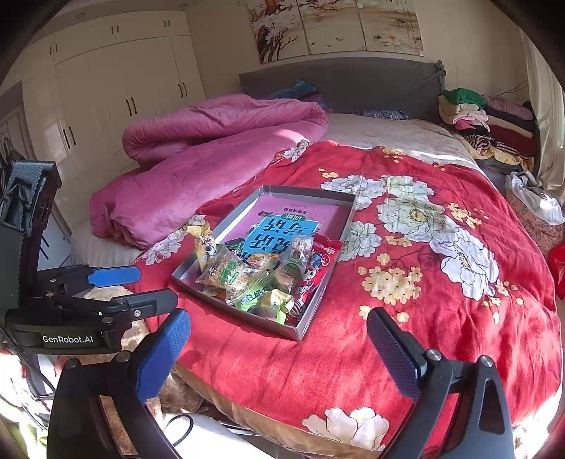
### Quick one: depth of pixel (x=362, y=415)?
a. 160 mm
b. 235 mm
a. 160 mm

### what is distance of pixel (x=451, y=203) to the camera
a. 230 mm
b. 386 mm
b. 386 mm

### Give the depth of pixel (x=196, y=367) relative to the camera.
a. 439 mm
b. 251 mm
b. 251 mm

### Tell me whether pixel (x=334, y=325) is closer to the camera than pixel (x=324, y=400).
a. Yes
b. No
b. No

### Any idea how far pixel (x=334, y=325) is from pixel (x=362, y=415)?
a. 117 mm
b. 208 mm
a. 117 mm

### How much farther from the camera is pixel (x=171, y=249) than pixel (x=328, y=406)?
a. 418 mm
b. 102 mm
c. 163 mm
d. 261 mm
d. 261 mm

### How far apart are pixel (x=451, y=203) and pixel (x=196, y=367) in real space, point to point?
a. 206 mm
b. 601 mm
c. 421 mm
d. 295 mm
b. 601 mm

